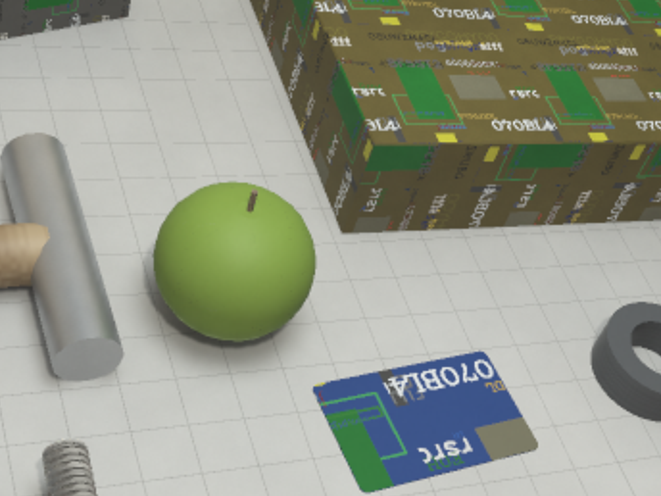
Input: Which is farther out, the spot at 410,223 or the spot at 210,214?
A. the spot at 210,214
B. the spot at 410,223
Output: B. the spot at 410,223
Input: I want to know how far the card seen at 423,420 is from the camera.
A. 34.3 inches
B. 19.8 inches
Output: B. 19.8 inches
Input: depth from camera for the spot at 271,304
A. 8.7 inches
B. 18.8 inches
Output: B. 18.8 inches
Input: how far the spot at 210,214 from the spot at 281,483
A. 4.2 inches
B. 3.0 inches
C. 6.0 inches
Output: A. 4.2 inches
